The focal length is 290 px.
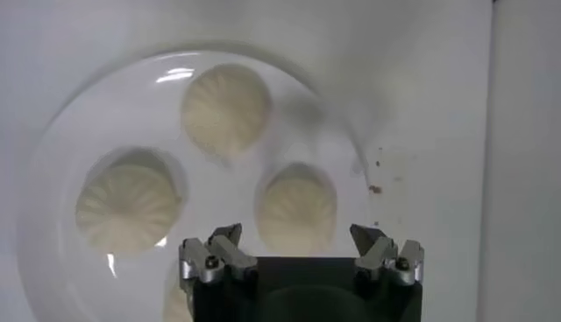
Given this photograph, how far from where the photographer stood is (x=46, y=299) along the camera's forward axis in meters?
0.238

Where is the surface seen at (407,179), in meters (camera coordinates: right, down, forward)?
(0.143, 0.018, 0.336)

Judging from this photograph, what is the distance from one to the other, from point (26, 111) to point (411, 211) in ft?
1.309

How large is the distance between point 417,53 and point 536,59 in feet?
0.401

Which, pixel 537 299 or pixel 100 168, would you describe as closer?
pixel 100 168

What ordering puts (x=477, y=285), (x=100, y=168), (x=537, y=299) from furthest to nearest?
(x=477, y=285) > (x=537, y=299) > (x=100, y=168)

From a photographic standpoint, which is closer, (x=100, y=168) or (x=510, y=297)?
(x=100, y=168)

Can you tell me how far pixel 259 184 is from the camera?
298 millimetres

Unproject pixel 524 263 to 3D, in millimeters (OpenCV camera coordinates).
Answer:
(265, 110, 318)

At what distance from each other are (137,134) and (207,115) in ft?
0.219

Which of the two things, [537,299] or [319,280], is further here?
[537,299]

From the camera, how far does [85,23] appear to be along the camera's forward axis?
270mm

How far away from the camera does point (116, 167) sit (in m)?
0.261

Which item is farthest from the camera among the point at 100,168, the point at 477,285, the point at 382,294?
the point at 477,285

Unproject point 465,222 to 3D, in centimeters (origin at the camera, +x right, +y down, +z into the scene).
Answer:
(22.2, 7.1, 35.1)

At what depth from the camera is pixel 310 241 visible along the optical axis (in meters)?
0.308

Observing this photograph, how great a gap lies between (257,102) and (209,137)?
0.194 ft

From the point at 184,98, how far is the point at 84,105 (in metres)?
0.082

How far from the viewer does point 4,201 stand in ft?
0.827

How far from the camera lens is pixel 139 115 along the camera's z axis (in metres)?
0.268

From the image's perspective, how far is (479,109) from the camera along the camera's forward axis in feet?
1.178

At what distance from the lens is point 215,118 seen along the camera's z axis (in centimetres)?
28.5

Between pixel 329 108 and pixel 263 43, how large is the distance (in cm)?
9.8
